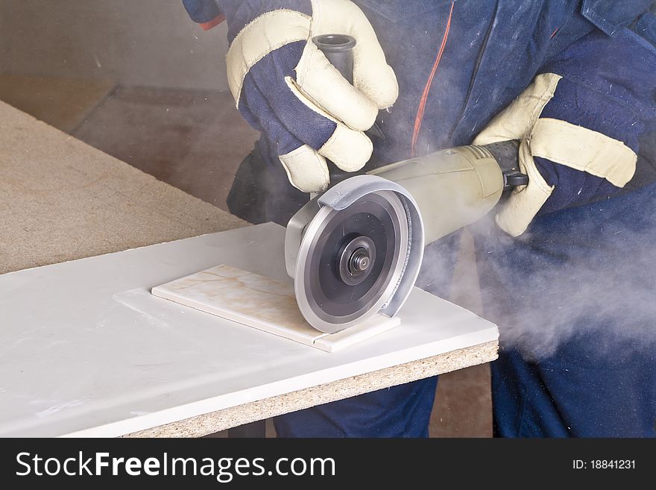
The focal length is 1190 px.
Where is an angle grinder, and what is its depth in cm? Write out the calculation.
Pixel: (388, 226)
Edge pixels: (296, 297), (515, 141)
Apparent size = sqrt((515 - 296)**2 + (297 - 141)**2) = 269 px
Physical size ~ 23.6 cm
Distance from the camera = focal length * physical size / apparent size = 1190 * 23.6 / 269 = 104.4 cm
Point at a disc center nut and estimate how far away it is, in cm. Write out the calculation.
Pixel: (356, 260)
Edge pixels: (347, 283), (365, 236)
Apparent size = sqrt((365 - 347)**2 + (283 - 236)**2) = 50 px
Physical size ~ 4.3 cm
Distance from the camera = focal length * physical size / apparent size = 1190 * 4.3 / 50 = 102.3 cm
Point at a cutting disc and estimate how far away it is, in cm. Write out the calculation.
Pixel: (351, 260)
Edge pixels: (312, 324), (393, 192)
Apparent size = sqrt((393 - 312)**2 + (324 - 192)**2) = 155 px
Physical size ~ 13.4 cm
Distance from the camera = focal length * physical size / apparent size = 1190 * 13.4 / 155 = 102.9 cm
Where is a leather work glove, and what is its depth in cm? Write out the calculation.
Pixel: (561, 148)
Edge pixels: (515, 235), (590, 84)
Apparent size = sqrt((590 - 515)**2 + (235 - 84)**2) = 169 px
Physical size ~ 16.7 cm
Distance from the camera = focal length * physical size / apparent size = 1190 * 16.7 / 169 = 117.6 cm
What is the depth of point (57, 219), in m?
1.34
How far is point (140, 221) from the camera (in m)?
1.34
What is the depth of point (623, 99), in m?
1.20
